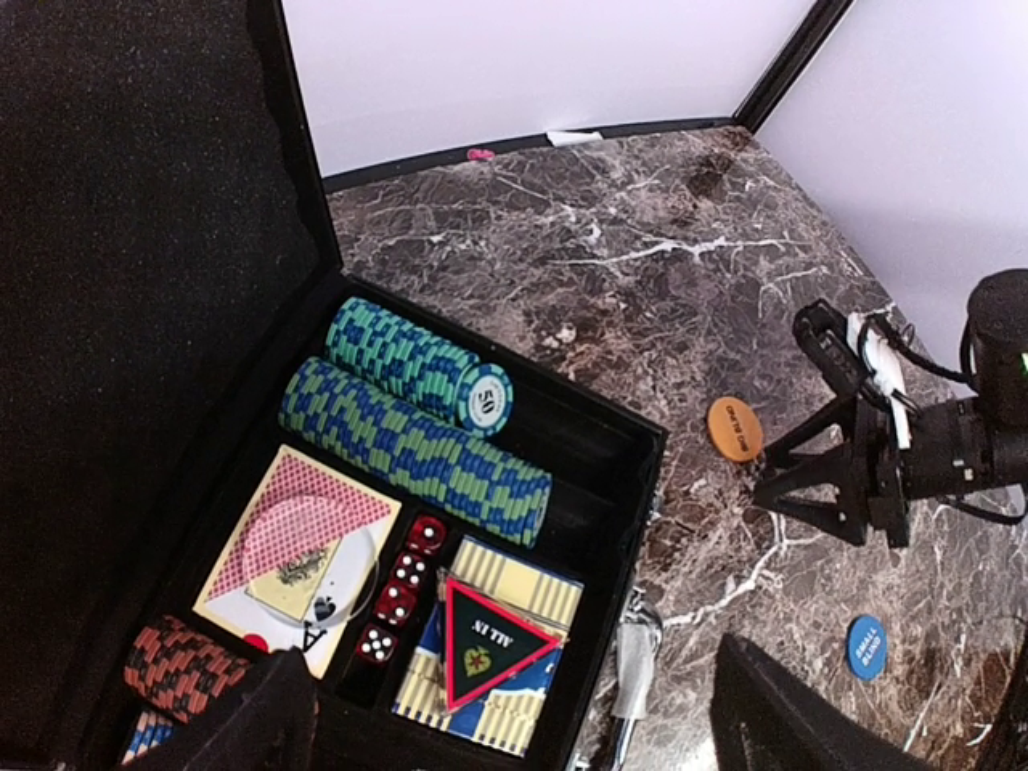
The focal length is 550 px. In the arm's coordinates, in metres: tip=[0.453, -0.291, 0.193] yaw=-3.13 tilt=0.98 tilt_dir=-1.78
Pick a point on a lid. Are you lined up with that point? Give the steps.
Lid: at (166, 220)
Where the gripper would land if it went straight down: (408, 677)
Offset right in the picture ≈ -0.118 m
Offset up in the picture ≈ 0.144 m
Picture right, in the arm's axes = (cos(yaw), sin(yaw)) = (cos(-3.13), sin(-3.13)) = (-1.000, -0.012)
Picture up, in the arm's axes = (-sin(yaw), cos(yaw)) = (0.012, -1.000)
Move = offset right * picture right + offset up * picture up = -0.118 * (-1.000, -0.012) + 0.144 * (0.012, -1.000) = (0.120, -0.143) m
Goal = tip + move = (0.453, -0.291) + (0.120, -0.143) = (0.573, -0.434) m
Distance to move = sqrt(0.120^2 + (-0.143)^2) = 0.187 m
Lined up (within 0.02 m)? 0.187 >= 0.02, so no
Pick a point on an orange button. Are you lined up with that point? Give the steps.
Orange button: at (736, 434)
Where the gripper would land if it went straight down: (408, 677)
Offset right in the picture ≈ 0.221 m
Offset up in the picture ≈ 0.152 m
Picture right, in the arm's axes = (cos(yaw), sin(yaw)) = (cos(-3.13), sin(-3.13)) = (-1.000, -0.012)
Picture up, in the arm's axes = (-sin(yaw), cos(yaw)) = (0.012, -1.000)
Move = offset right * picture right + offset up * picture up = 0.221 * (-1.000, -0.012) + 0.152 * (0.012, -1.000) = (-0.219, -0.155) m
Goal = tip + move = (0.453, -0.291) + (-0.219, -0.155) = (0.234, -0.446) m
Distance to move = sqrt((-0.219)^2 + (-0.155)^2) = 0.268 m
Lined up (within 0.02 m)? 0.268 >= 0.02, so no
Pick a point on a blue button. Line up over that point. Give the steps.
Blue button: at (864, 643)
Where the gripper would land if it went straight down: (408, 677)
Offset right in the picture ≈ 0.326 m
Offset up in the picture ≈ -0.008 m, ignoring height (the point only appears above the landing spot because of the viewpoint)
Picture right, in the arm's axes = (cos(yaw), sin(yaw)) = (cos(-3.13), sin(-3.13)) = (-1.000, -0.012)
Picture up, in the arm's axes = (-sin(yaw), cos(yaw)) = (0.012, -1.000)
Move = offset right * picture right + offset up * picture up = 0.326 * (-1.000, -0.012) + (-0.008) * (0.012, -1.000) = (-0.326, 0.004) m
Goal = tip + move = (0.453, -0.291) + (-0.326, 0.004) = (0.127, -0.287) m
Distance to move = sqrt((-0.326)^2 + 0.004^2) = 0.326 m
Lined up already (within 0.02 m)? 0.326 >= 0.02, so no
